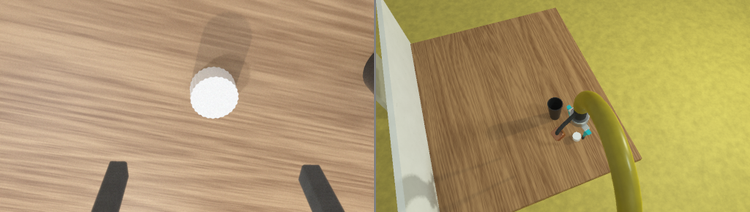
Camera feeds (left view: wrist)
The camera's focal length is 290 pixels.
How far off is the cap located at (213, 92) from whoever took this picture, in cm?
About 21.5 cm.
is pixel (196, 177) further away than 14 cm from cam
Yes.
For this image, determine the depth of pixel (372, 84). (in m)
About 0.215 m.
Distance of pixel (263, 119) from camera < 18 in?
Yes.
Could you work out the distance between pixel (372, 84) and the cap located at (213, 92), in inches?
About 4.7 in.
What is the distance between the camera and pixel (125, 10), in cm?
About 20.0 cm.
